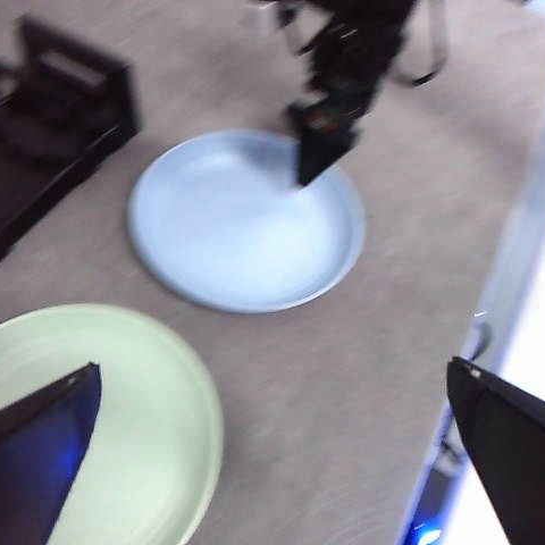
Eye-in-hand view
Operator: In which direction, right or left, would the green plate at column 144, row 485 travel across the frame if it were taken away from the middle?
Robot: left
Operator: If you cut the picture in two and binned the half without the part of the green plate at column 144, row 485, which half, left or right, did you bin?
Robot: right
